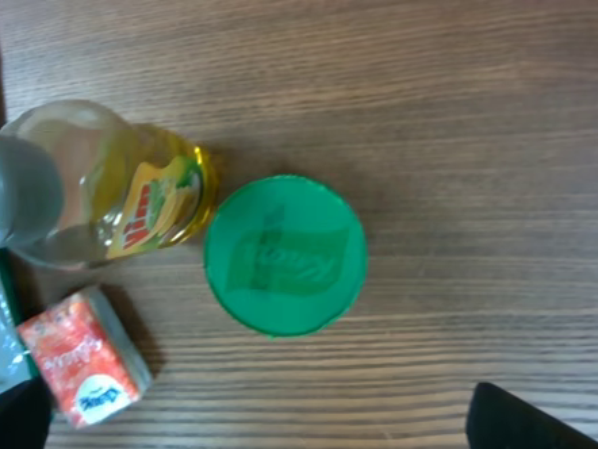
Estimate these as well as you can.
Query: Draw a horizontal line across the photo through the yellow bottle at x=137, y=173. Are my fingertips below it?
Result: Yes.
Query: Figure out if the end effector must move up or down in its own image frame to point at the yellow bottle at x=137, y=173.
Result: Go up.
